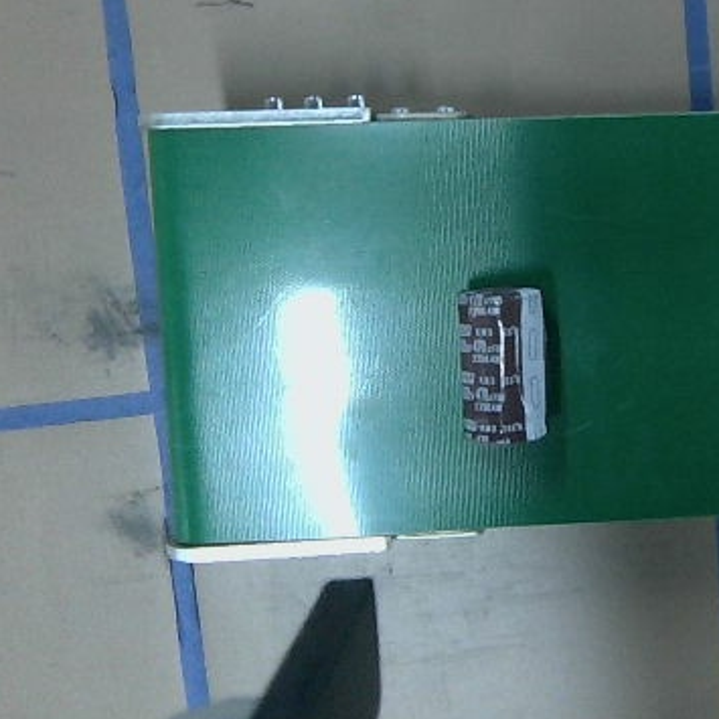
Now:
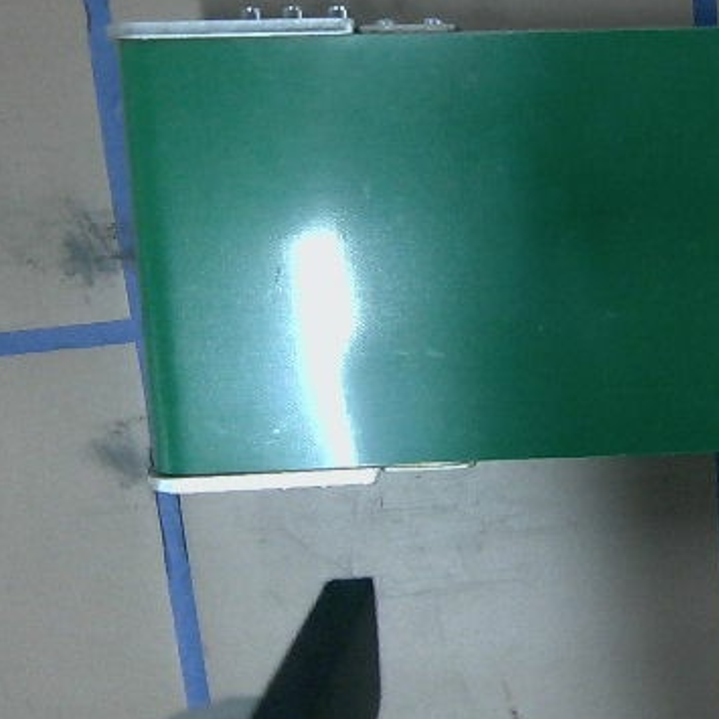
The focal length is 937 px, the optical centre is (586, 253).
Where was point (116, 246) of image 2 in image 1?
[137, 321]
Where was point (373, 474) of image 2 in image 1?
[384, 543]
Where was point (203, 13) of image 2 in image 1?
[225, 100]
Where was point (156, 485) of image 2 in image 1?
[173, 554]
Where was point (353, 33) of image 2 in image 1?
[370, 121]
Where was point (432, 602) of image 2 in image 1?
[439, 669]
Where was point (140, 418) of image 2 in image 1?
[156, 488]
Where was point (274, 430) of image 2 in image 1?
[288, 499]
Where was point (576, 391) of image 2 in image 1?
[581, 460]
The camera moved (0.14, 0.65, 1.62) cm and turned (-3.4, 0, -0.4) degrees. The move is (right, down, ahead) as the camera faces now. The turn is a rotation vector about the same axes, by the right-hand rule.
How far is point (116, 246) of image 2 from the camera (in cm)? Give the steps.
Match in image 1: (137, 321)
Lens distortion: small
Corrected for the turn = (137, 321) rotated by (3.4, 0, 0.4) degrees = (138, 262)
Shift in x = 138 - 116 = 22 px
Pixels from centre = 138 - 586 = -448 px
Depth = (focal length * move right - pixels from centre * move ahead) / shift = (937 * 0.14 - (-448) * 1.62) / 22 = (131.18 - (-725.76)) / 22 = 856.94 / 22 = 39.0 cm
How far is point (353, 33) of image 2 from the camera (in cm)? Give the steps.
Match in image 1: (370, 121)
Lens distortion: small
Corrected for the turn = (370, 121) rotated by (3.4, 0, 0.4) degrees = (369, 62)
Shift in y = 62 - 33 = 29 px
Pixels from centre = 62 - 253 = -191 px
Depth = (focal length * move down - pixels from centre * move ahead) / shift = (937 * 0.65 - (-191) * 1.62) / 29 = (609.05 - (-309.42)) / 29 = 918.47 / 29 = 31.7 cm
